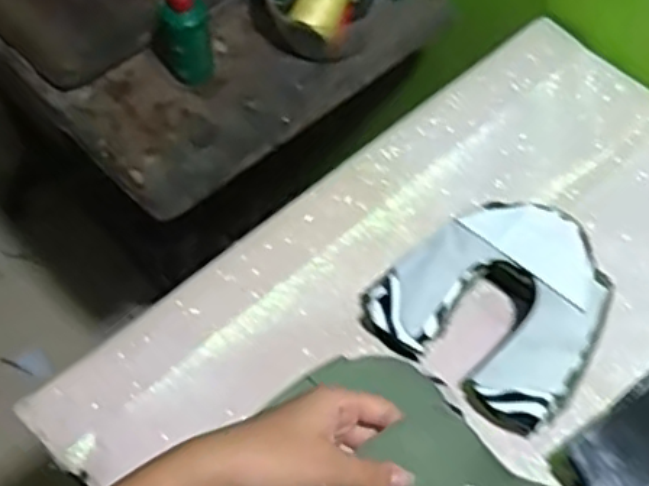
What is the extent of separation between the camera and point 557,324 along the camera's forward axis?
23.92 inches

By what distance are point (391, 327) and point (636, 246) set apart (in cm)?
23.3

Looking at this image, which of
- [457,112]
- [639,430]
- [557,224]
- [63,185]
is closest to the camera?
[639,430]

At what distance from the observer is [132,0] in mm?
857

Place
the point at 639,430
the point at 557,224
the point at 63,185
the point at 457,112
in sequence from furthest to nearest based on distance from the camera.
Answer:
the point at 63,185, the point at 457,112, the point at 557,224, the point at 639,430

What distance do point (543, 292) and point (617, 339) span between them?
0.079 m

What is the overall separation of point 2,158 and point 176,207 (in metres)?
1.008

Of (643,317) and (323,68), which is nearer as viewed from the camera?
(643,317)

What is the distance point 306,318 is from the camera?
671 mm

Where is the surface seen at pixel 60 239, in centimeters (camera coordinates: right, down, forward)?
(-50.2, -0.5, 159.1)

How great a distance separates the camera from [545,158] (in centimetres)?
75.7

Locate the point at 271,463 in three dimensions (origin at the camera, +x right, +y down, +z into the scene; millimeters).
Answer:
(-26, 111, 411)

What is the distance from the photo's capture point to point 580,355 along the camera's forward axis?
60.2cm

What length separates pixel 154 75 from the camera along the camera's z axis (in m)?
0.832

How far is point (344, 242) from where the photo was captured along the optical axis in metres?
0.705

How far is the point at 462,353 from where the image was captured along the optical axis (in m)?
0.657

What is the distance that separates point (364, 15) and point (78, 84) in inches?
11.33

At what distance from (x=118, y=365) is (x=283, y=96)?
319mm

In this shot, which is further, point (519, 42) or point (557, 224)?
point (519, 42)

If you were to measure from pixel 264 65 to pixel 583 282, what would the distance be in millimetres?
383

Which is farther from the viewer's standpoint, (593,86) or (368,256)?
(593,86)

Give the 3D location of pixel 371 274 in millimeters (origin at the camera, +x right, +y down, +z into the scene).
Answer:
(39, 26, 688)

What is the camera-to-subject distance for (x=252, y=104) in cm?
82.2
